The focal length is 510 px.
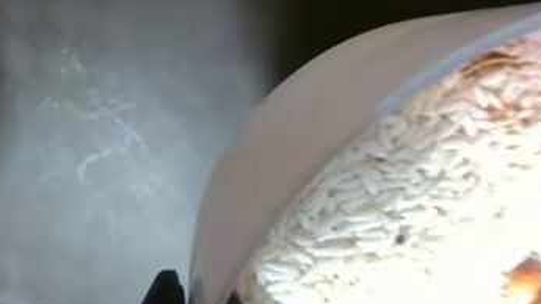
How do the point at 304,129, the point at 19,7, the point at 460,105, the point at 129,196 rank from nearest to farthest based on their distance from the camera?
the point at 304,129, the point at 460,105, the point at 19,7, the point at 129,196

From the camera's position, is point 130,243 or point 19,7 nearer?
point 19,7

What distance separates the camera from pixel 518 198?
0.434 ft

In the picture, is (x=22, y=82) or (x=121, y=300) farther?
(x=121, y=300)

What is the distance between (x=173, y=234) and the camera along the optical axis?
0.176m

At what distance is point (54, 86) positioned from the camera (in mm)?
157

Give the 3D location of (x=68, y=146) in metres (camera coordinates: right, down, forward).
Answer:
(-0.068, -0.002, 0.164)

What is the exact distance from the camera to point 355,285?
13.3 cm

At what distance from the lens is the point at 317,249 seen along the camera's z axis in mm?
128

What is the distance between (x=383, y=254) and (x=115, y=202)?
0.090m

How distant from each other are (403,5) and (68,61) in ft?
0.338

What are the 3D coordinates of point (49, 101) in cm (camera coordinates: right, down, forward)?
(-7.3, -1.7, 15.8)

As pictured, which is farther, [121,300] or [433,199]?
[121,300]

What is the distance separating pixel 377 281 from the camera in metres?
0.134

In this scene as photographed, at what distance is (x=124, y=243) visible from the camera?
0.177 m

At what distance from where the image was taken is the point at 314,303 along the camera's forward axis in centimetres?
13.1

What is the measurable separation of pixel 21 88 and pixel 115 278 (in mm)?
76

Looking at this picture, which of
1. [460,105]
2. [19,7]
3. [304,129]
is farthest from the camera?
[19,7]

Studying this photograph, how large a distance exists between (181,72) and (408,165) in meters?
0.073

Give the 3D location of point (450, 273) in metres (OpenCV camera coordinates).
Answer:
(0.044, 0.030, 0.137)

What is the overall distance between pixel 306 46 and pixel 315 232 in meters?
0.059

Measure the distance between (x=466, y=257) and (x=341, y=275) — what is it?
0.031 meters

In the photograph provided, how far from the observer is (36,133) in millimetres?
162
